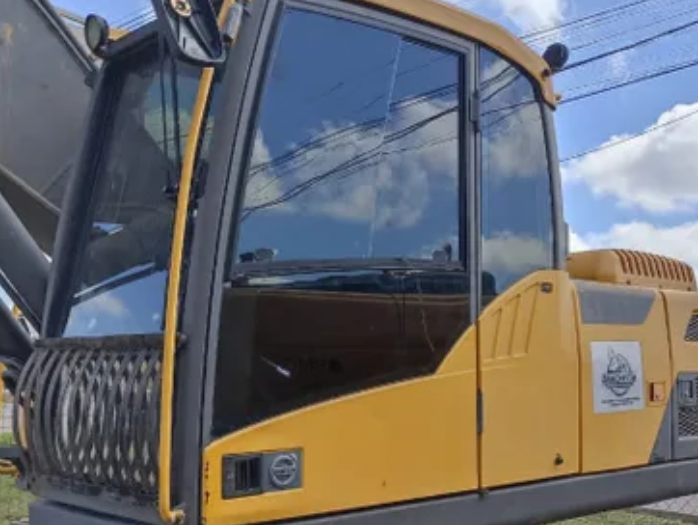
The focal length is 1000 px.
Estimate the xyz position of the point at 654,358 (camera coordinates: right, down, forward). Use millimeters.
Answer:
(1337, 416, 4310)

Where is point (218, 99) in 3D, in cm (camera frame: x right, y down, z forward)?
(-37, -47, 294)

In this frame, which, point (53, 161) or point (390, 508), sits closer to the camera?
point (390, 508)

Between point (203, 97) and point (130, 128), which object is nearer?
point (203, 97)

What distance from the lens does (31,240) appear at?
3859 mm

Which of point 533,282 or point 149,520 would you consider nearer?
point 149,520

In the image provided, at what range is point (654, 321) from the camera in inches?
171

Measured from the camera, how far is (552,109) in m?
4.13

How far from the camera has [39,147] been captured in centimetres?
403

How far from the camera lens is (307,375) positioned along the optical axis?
2.97 m

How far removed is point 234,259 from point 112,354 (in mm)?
519

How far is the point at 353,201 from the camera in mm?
3219

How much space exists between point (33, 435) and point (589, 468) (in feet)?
6.83

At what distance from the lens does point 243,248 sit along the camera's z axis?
9.54 feet

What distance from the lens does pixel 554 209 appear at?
3.98 m

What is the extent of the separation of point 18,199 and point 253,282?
61.1 inches

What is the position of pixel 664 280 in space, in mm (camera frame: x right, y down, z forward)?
(1525, 88, 4790)

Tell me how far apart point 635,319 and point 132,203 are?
2.17m

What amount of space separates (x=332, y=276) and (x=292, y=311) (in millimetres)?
196

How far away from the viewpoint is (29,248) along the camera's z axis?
151 inches

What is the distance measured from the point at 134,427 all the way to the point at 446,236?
1.26m
